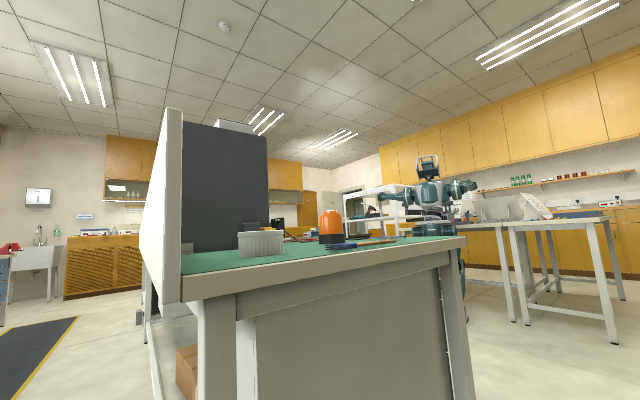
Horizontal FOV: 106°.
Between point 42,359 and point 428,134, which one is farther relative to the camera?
point 428,134

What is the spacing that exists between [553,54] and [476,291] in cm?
321.7

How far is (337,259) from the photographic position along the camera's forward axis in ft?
1.360

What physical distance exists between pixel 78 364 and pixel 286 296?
233.9 cm

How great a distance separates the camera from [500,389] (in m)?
1.180

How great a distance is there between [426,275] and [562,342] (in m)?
1.707

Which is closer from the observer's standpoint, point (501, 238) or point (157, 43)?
point (501, 238)

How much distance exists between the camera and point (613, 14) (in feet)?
8.417

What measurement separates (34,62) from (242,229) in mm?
3936

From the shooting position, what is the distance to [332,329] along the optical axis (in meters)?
0.483

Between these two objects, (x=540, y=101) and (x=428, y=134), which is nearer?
(x=540, y=101)

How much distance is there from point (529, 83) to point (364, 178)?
408.4cm

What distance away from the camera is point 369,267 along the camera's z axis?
19.40 inches

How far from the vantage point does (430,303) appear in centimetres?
70.0

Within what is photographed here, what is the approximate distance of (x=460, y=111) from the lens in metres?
4.578

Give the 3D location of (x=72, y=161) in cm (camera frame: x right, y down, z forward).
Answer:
(-462.7, -72.0, 450.7)

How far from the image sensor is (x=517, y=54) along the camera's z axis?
3.025m

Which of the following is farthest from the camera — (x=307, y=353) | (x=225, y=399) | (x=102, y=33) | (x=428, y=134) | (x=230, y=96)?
(x=428, y=134)

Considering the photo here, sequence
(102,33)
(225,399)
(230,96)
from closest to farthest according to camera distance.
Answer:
(225,399), (102,33), (230,96)

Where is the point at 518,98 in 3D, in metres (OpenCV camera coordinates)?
(3.295, -1.685, 4.003)

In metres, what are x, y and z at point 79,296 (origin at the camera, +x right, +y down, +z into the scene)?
(-3.833, 1.538, 3.843)

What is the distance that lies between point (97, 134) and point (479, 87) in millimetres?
6815

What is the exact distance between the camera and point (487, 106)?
14.298ft
